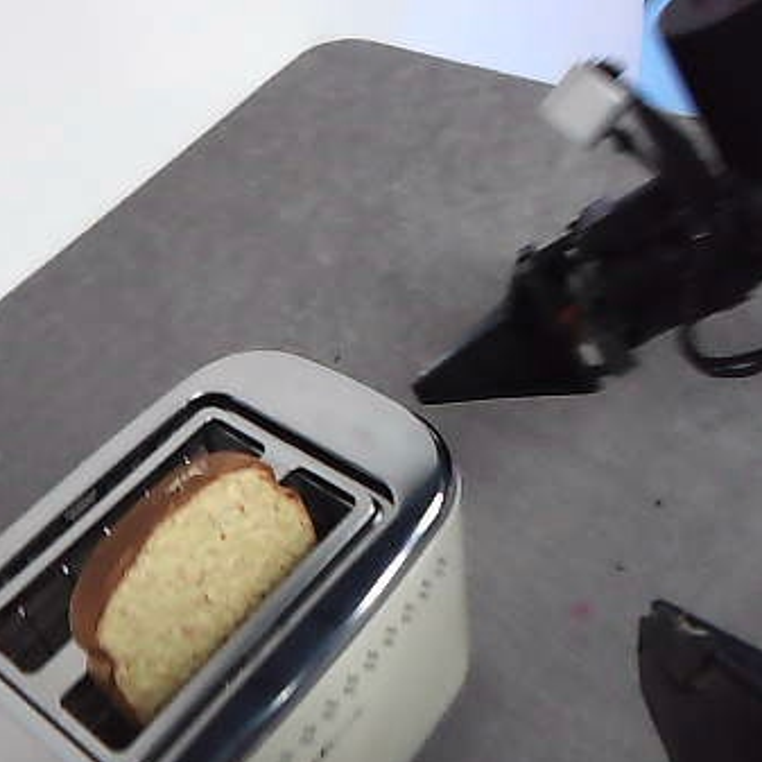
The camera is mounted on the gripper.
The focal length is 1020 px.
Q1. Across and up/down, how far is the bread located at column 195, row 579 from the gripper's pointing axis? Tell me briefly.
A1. Move 39 millimetres left and 120 millimetres down.

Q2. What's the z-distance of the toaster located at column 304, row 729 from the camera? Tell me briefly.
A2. Looks like 398 millimetres.

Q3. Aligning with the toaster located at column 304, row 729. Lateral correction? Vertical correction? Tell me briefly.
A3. That's 3 millimetres right and 175 millimetres down.

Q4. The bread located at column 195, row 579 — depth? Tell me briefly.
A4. About 396 millimetres.

